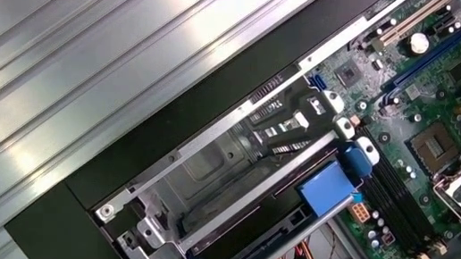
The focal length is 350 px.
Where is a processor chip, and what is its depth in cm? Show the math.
Position in the image: (433, 146)
Edges: (423, 130), (447, 165)
Apparent size = √((447 - 423)² + (165 - 130)²) = 42 px
True size ≈ 4.2 cm
Depth = focal length × true size / apparent size = 350 × 4.2 / 42 = 35.0 cm
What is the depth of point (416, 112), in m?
0.350
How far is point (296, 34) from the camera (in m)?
0.176
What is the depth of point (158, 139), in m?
0.170
